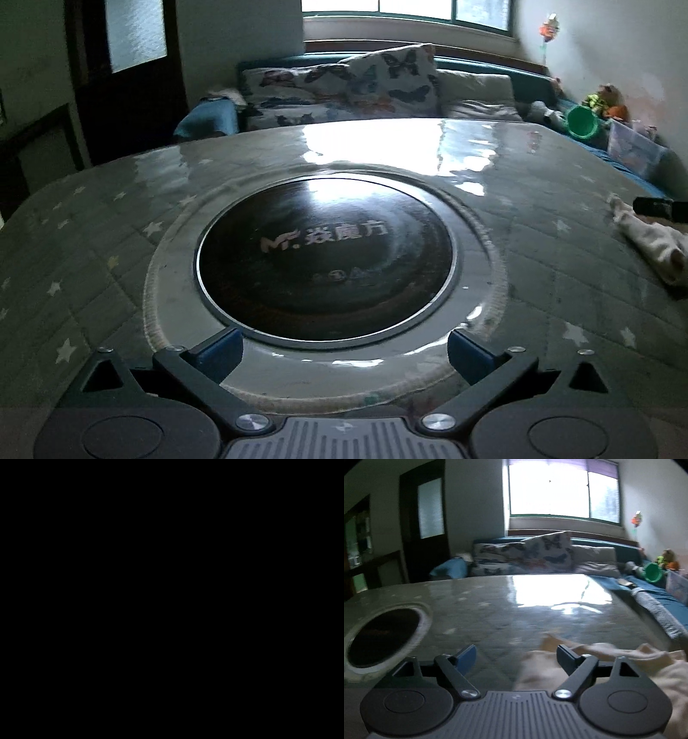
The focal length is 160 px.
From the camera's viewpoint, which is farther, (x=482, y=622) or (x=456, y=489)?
(x=456, y=489)

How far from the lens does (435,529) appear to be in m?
2.152

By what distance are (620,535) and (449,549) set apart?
292.0 cm

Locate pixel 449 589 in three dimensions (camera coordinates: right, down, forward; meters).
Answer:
(-0.212, -0.058, 0.468)

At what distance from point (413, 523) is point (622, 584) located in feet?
10.237

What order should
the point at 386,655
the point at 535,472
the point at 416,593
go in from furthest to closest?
the point at 535,472
the point at 416,593
the point at 386,655

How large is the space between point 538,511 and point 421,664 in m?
2.844

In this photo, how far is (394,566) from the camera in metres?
2.039

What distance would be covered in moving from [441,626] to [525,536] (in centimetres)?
185.5

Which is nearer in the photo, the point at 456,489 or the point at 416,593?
the point at 416,593

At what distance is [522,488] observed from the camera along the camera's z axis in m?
2.137

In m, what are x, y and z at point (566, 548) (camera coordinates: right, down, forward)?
(0.558, -0.687, 1.677)

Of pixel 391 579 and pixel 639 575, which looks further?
pixel 391 579

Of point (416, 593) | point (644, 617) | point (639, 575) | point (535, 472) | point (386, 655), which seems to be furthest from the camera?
point (535, 472)

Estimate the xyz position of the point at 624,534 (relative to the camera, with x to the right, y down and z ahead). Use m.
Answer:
(1.968, -1.348, 2.224)

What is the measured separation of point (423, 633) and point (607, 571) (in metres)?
1.792

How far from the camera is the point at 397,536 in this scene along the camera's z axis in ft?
6.046

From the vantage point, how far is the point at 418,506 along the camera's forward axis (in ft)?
6.097

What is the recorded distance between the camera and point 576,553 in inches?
66.75

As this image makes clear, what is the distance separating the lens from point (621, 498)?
1965 mm

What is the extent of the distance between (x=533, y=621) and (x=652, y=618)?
128.8 centimetres

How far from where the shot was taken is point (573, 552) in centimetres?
169.9

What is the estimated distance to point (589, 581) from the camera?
0.483m
